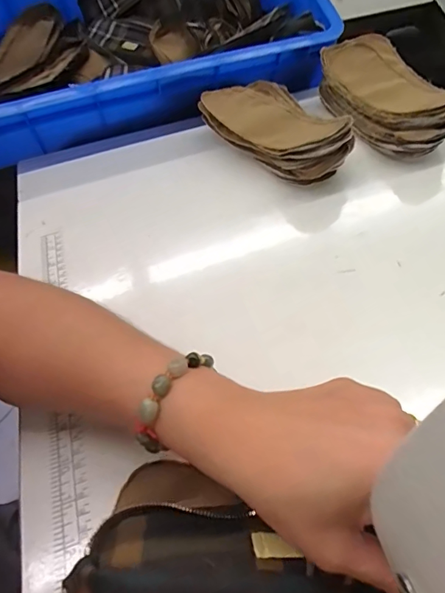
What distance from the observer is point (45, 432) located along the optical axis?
12.63 inches

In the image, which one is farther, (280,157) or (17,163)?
(17,163)

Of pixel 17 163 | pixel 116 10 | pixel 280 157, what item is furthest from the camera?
pixel 116 10

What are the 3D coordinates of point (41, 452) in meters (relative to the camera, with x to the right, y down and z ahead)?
(-0.127, 0.108, 0.313)

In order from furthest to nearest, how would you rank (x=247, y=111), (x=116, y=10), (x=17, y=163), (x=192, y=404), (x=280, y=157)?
(x=116, y=10), (x=17, y=163), (x=247, y=111), (x=280, y=157), (x=192, y=404)

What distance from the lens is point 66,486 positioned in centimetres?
29.4

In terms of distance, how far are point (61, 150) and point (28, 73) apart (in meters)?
0.18

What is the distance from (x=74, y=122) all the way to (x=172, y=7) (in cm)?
31.8

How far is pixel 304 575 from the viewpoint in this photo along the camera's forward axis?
0.22 metres

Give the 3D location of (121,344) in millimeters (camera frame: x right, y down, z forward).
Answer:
(-64, 30, 280)

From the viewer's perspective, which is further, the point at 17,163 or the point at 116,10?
the point at 116,10

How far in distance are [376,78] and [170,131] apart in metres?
0.27

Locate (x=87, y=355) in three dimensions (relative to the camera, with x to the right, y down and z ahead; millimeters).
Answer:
(-83, 36, 275)

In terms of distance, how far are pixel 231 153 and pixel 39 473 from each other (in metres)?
0.40

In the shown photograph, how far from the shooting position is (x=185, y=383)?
0.25 m

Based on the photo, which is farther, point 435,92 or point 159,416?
point 435,92

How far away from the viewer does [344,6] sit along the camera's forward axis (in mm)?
921

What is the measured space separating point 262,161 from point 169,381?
0.32 meters

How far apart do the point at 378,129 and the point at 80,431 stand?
442 mm

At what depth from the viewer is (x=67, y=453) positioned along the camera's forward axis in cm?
30.8

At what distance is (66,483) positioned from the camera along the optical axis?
0.30 m

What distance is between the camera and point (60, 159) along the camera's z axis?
0.56 metres

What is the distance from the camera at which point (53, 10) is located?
0.71m
